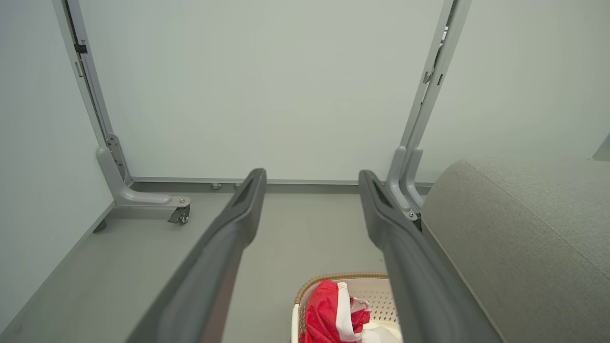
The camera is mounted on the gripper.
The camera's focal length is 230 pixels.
* **viewer distance to the surface at (x=420, y=66):** 720 millimeters
* **point-to-point distance the surface at (x=497, y=186)–the surface at (x=219, y=133):** 757 millimeters
* **camera depth of the surface at (x=55, y=16):** 442 millimeters
* **closer one (the surface at (x=150, y=205), the surface at (x=497, y=186)):** the surface at (x=497, y=186)
